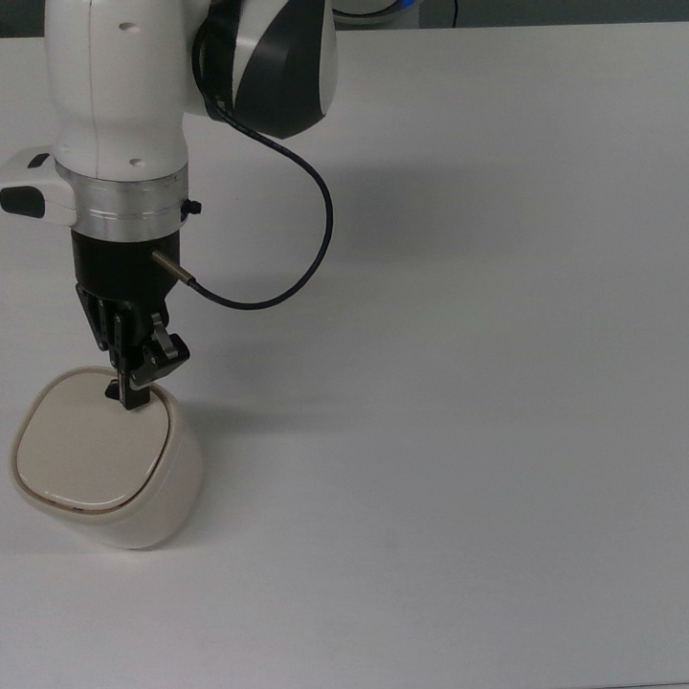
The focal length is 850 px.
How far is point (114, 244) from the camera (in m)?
0.605
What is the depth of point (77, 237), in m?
0.605
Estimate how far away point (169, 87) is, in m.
0.542
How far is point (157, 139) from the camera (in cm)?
55.8
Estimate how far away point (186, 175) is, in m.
0.599
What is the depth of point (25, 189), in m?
0.573
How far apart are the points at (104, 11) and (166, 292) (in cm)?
21.0
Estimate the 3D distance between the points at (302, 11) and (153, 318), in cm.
24.8
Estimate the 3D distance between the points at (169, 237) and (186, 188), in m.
0.041
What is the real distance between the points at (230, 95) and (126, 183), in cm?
10.2
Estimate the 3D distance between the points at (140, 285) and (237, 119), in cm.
14.2
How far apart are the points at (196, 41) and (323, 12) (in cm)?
9.2
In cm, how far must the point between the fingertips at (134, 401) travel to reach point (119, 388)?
2.0
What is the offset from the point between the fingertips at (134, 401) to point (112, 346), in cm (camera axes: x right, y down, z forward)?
-0.3, -4.7, -4.3
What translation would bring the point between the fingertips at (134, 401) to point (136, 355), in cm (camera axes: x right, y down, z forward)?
1.9, -4.0, -5.0
